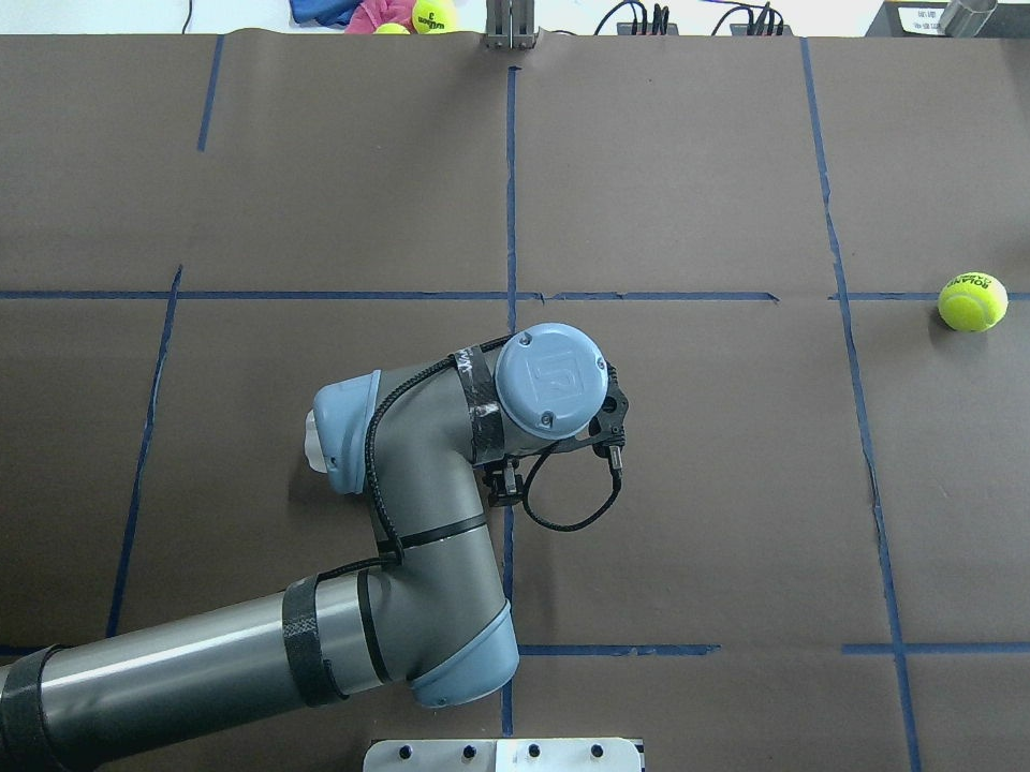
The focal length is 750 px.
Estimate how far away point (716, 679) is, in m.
0.747
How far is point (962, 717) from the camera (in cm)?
73.8
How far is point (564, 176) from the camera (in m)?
0.961
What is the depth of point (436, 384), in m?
0.493
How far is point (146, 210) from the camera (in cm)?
93.4
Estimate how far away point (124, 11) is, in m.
1.193
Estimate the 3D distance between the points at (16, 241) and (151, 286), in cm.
18.8
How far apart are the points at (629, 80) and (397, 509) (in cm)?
76.6
